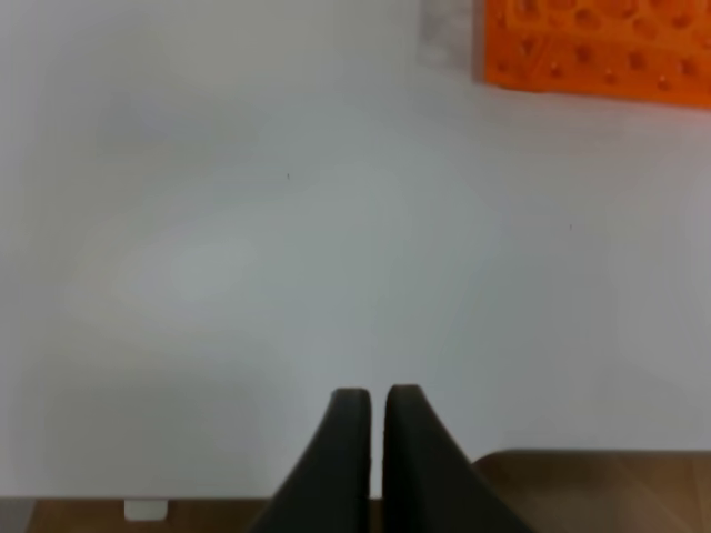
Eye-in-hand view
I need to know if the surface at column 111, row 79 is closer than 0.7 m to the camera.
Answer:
yes
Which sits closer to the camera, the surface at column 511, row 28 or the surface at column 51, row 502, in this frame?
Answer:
surface at column 51, row 502
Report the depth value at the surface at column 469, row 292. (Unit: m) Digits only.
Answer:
0.380
